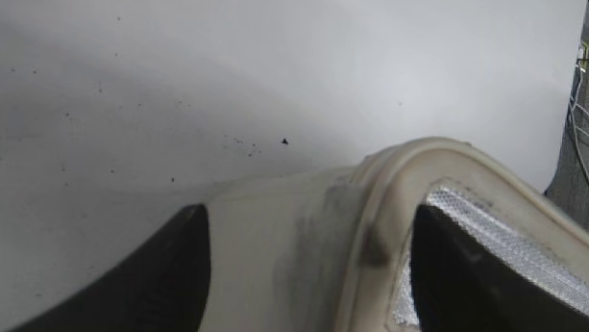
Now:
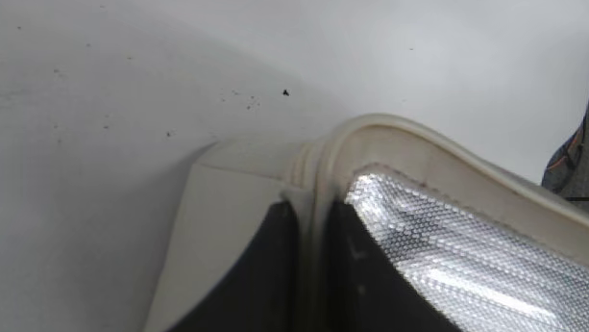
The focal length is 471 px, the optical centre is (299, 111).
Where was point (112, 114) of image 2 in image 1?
[119, 159]
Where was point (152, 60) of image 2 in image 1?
[159, 106]
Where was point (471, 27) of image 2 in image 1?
[453, 85]
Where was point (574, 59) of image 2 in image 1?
[544, 117]
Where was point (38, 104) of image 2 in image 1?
[47, 147]
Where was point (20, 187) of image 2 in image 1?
[22, 230]
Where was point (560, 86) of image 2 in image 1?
[534, 142]
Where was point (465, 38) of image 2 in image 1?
[448, 94]
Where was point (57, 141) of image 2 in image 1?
[62, 185]
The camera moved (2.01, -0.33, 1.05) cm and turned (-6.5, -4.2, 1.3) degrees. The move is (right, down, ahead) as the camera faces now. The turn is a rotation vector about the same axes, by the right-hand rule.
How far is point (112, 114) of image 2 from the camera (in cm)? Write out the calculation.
In image 1: (119, 159)
Lens distortion: small
With the camera's turn undone = (119, 159) rotated by (6.5, 4.2, -1.3) degrees = (159, 108)
Parallax in x = 159 - 112 = 47 px
Pixels from centre = 159 - 299 = -140 px
Depth = (focal length × move right - pixels from centre × move ahead) / parallax = (471 × 2.01 - (-140) × 1.05) / 47 = (946.71 - (-147)) / 47 = 1093.71 / 47 = 23.3 cm
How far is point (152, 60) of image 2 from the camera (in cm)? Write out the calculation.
In image 1: (159, 106)
Lens distortion: small
With the camera's turn undone = (159, 106) rotated by (6.5, 4.2, -1.3) degrees = (194, 56)
Parallax in x = 194 - 152 = 42 px
Pixels from centre = 194 - 299 = -105 px
Depth = (focal length × move right - pixels from centre × move ahead) / parallax = (471 × 2.01 - (-105) × 1.05) / 42 = (946.71 - (-110.25)) / 42 = 1056.96 / 42 = 25.2 cm
